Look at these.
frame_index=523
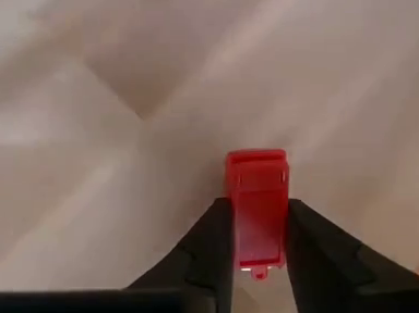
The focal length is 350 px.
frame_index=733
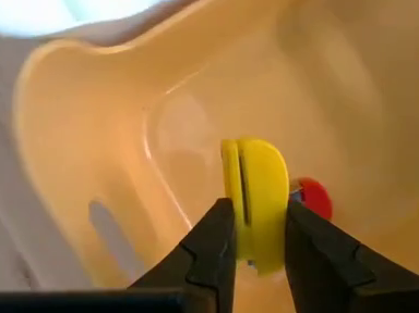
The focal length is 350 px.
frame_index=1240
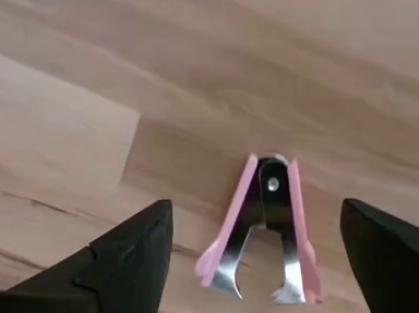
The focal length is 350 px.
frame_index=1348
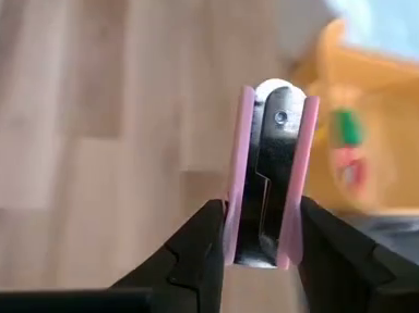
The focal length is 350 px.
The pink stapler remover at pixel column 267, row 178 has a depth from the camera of ten centimetres.
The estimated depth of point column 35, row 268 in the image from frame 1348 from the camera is twenty-two centimetres.
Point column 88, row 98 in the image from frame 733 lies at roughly fourteen centimetres from the camera.
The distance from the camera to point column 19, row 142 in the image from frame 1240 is sixteen centimetres.
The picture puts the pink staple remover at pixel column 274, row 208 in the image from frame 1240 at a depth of fourteen centimetres.
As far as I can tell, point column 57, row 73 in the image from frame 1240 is fifteen centimetres from the camera.
